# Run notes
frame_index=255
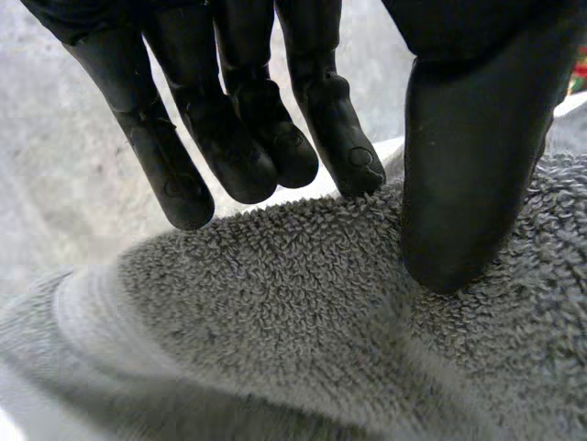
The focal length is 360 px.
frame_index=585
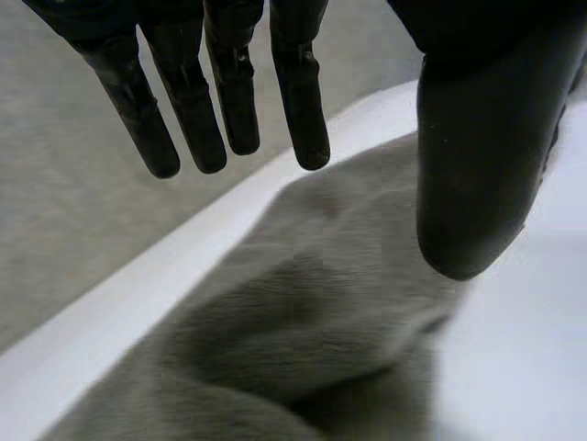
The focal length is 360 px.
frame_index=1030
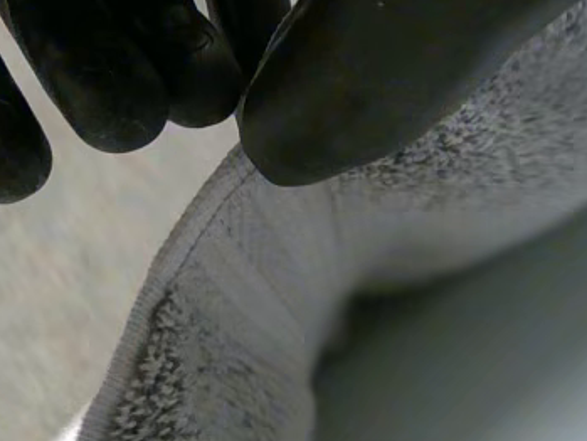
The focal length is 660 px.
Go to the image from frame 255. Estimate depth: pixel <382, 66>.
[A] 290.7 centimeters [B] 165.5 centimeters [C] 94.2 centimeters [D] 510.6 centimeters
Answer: [C] 94.2 centimeters
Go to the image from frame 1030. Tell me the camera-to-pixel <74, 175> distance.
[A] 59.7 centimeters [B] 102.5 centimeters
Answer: [A] 59.7 centimeters
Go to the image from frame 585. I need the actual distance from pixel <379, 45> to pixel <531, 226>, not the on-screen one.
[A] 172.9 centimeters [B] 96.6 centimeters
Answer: [B] 96.6 centimeters
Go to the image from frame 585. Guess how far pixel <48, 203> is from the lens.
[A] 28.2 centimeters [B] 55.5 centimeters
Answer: [B] 55.5 centimeters
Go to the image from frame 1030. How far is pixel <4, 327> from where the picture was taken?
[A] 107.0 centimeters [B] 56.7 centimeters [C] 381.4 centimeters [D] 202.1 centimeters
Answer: [B] 56.7 centimeters
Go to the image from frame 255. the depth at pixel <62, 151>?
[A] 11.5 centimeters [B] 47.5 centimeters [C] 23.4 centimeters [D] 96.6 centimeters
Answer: [B] 47.5 centimeters
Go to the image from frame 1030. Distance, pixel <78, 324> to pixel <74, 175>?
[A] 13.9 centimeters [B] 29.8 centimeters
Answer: [A] 13.9 centimeters
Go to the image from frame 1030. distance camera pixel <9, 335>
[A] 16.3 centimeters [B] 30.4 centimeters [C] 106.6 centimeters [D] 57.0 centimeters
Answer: [D] 57.0 centimeters
